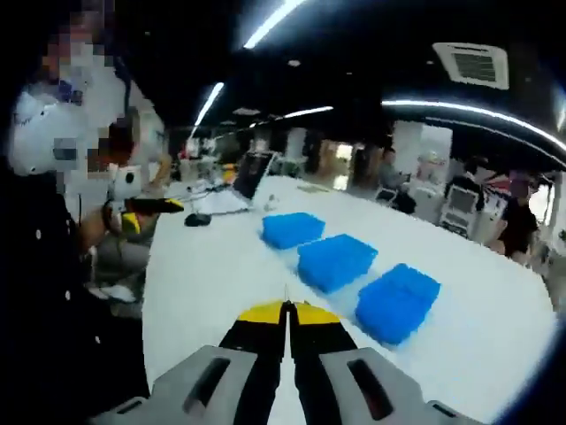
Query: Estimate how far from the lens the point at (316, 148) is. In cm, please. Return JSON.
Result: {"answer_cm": 465}
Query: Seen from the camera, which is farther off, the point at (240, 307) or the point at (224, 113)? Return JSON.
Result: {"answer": "point at (224, 113)"}
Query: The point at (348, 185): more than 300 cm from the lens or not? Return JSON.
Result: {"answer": true}
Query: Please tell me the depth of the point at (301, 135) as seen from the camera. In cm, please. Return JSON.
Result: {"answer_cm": 472}
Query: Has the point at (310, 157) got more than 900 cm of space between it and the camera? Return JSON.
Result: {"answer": false}
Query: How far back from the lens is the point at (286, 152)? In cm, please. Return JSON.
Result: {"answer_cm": 497}
